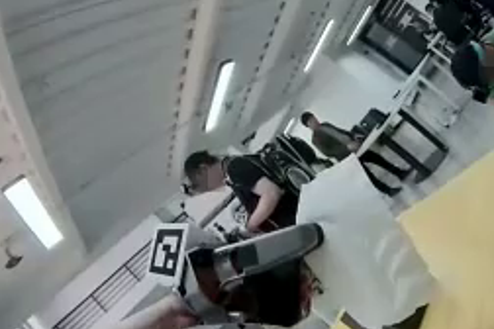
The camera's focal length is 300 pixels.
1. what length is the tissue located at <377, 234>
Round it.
6in
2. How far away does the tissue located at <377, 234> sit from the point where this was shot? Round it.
9in
